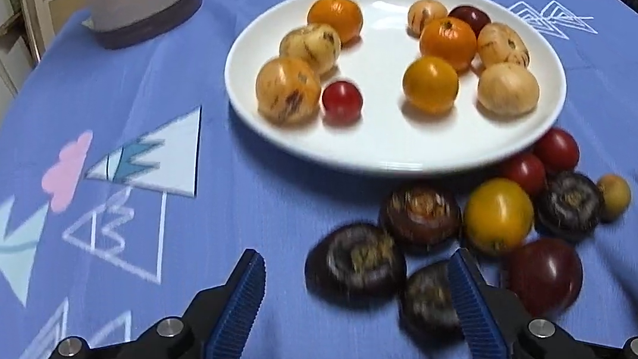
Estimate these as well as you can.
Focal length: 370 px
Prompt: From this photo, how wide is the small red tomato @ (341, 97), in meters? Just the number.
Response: 0.026

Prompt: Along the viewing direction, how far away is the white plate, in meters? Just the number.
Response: 0.233

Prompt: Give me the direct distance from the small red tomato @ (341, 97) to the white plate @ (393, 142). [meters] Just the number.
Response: 0.044

